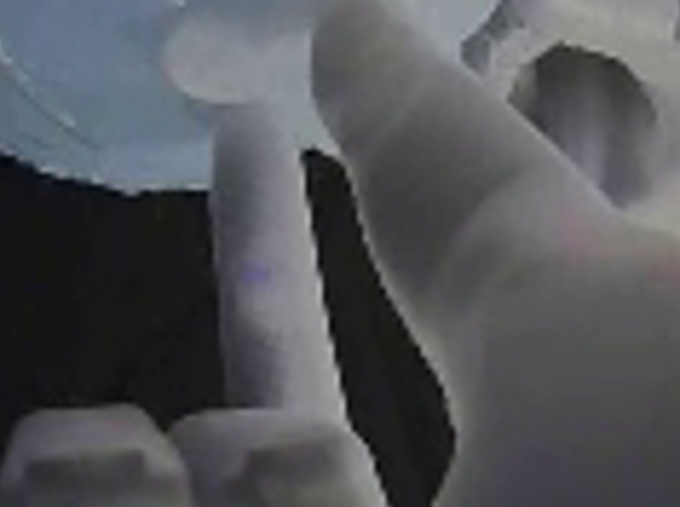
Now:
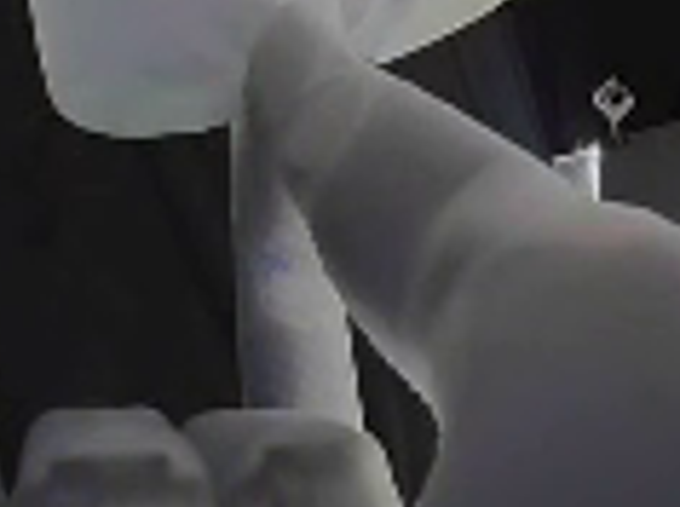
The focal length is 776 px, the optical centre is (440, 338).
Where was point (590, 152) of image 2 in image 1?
out of view
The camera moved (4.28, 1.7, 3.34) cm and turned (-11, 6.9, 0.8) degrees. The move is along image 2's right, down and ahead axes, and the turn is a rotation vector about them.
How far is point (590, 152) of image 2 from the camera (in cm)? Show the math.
Same point in image 1: out of view, so can't triangulate
Estimated depth ≈ 278.0 cm
